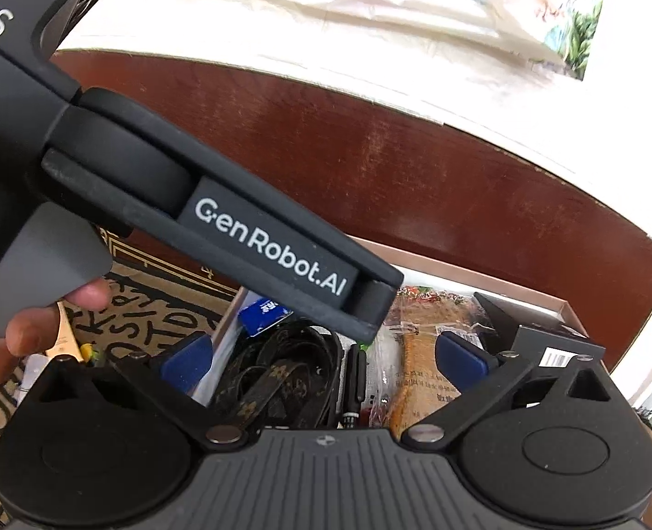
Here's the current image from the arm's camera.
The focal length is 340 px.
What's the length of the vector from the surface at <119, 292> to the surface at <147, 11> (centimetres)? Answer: 29.9 cm
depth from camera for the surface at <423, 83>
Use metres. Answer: 0.226 m
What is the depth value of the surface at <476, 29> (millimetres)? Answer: 196 mm
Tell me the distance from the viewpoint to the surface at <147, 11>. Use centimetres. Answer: 25.4 cm
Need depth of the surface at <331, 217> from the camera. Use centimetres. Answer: 26.0 cm
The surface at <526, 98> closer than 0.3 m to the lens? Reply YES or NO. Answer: YES
